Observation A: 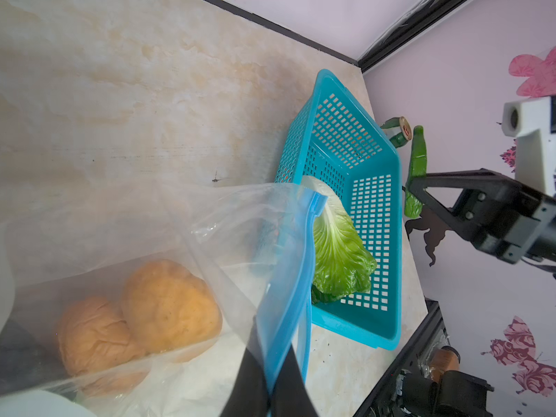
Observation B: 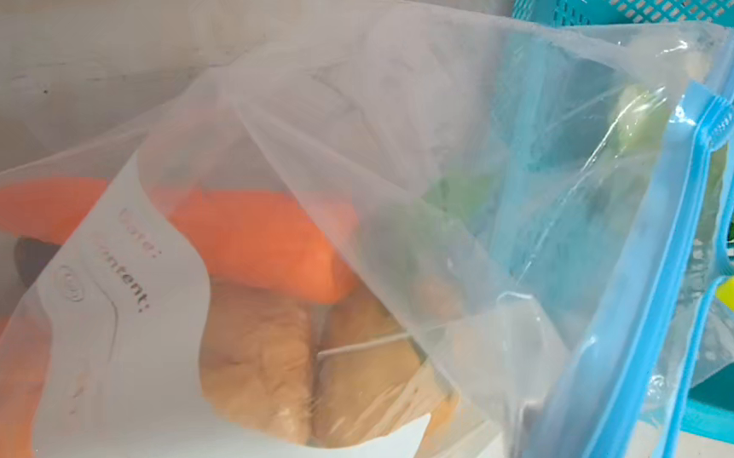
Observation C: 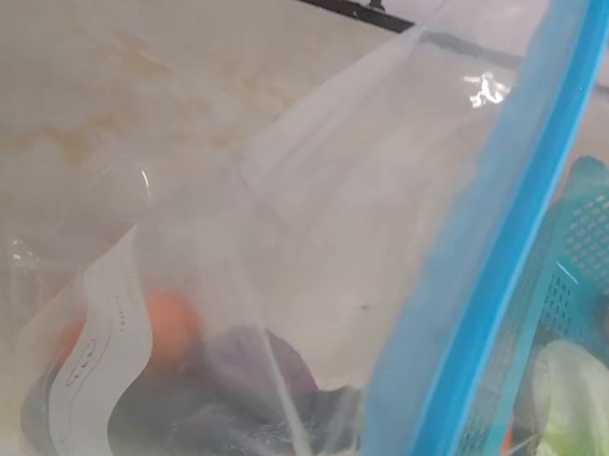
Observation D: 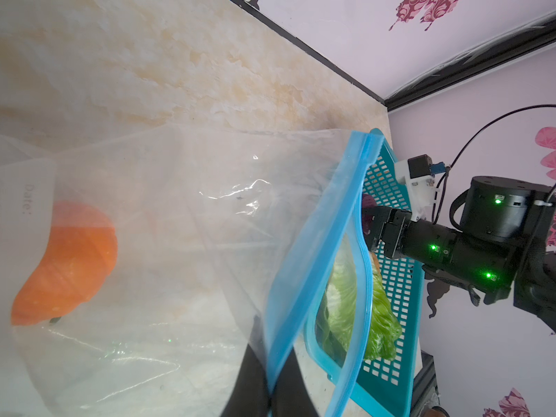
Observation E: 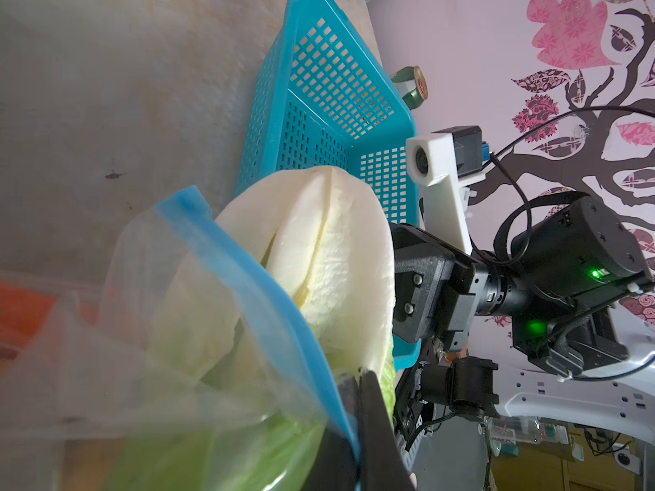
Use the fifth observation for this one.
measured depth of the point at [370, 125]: 16.8 in
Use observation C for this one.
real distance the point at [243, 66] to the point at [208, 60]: 1.2 in
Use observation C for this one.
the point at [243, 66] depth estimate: 19.5 in
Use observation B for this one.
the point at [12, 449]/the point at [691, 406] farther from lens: the point at [691, 406]
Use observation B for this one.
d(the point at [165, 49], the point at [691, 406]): 13.3 in
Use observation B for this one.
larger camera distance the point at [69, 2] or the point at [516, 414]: the point at [69, 2]
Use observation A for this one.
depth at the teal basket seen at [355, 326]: 11.8 in
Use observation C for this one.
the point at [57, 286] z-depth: 15.1 in
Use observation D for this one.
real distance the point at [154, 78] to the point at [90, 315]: 9.3 in
